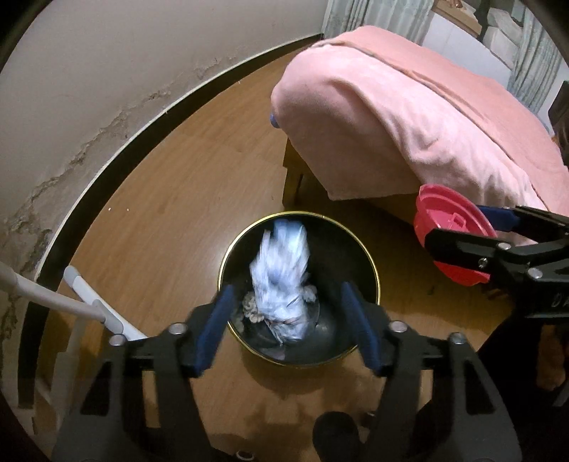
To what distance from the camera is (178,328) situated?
0.255ft

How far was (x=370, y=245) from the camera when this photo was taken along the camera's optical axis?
62.7 centimetres

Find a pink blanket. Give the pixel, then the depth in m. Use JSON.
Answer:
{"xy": [409, 117], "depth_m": 0.239}

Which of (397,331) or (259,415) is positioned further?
(259,415)

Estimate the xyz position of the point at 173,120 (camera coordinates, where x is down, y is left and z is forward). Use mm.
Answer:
(-469, 469, 750)

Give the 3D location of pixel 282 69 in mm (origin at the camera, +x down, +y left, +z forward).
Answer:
(-1090, 17, 1174)

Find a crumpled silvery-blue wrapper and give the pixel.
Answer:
(280, 277)

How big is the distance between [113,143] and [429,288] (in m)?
1.155

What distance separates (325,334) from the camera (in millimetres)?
444

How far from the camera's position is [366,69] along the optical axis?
0.292m

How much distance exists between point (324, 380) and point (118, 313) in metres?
0.572

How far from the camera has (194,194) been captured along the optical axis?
636mm

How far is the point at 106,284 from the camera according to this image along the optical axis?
46.4 centimetres

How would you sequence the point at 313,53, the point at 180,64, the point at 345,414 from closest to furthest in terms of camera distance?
the point at 313,53 → the point at 345,414 → the point at 180,64

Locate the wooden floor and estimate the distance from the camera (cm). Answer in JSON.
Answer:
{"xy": [171, 199], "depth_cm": 61.8}

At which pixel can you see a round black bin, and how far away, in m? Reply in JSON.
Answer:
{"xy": [366, 256], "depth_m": 0.335}

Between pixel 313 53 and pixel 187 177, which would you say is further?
pixel 187 177

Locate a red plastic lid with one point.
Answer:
(444, 223)

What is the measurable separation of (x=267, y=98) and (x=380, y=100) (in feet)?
2.908

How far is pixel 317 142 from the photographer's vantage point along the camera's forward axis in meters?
0.312

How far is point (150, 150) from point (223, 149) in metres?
0.310

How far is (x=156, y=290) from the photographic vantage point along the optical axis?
1.606 ft
